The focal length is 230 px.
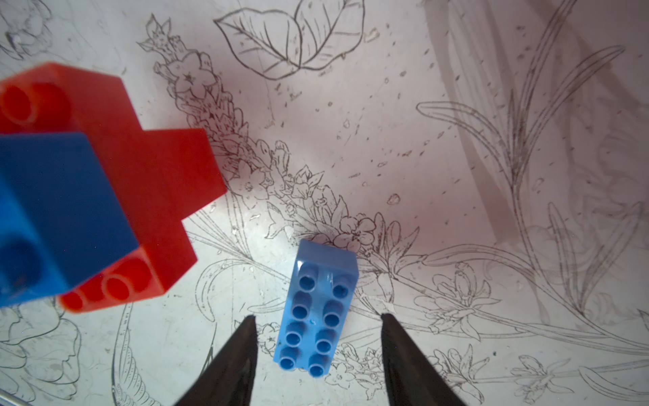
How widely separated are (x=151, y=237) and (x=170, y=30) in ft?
0.291

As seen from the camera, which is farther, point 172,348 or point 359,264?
point 172,348

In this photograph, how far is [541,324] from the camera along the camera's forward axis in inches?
5.28

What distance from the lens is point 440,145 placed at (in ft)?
0.360

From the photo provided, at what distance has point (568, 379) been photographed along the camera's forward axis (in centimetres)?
14.4

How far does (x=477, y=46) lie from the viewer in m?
0.098

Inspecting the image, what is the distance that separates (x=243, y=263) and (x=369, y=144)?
0.093 meters

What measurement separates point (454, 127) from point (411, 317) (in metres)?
0.102

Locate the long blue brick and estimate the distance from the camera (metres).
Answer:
(317, 313), 0.114 metres

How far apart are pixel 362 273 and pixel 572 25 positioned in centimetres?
13.9

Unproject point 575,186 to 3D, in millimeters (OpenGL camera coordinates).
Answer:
(126, 5, -112)

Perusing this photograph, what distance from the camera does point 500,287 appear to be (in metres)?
0.129

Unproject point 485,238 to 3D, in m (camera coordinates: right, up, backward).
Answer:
(0.089, -0.020, -0.121)

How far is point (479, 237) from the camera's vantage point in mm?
121

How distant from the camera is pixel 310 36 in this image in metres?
0.100

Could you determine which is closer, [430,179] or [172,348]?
[430,179]

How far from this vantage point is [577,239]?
0.391ft

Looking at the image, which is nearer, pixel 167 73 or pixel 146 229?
pixel 146 229
